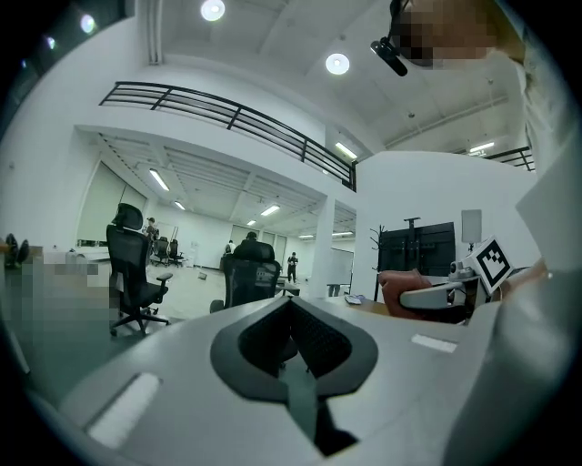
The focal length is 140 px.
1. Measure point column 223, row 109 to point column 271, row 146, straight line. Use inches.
It comes to 46.7 in.
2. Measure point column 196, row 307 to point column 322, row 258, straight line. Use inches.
It comes to 106.7 in.
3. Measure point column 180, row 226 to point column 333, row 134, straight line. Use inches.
It comes to 276.3 in.
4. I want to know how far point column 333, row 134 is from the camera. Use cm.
Its depth is about 378.5 cm.
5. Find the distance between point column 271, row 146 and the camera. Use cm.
Around 236.2 cm.
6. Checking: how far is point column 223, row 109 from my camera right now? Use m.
1.921 m or so.
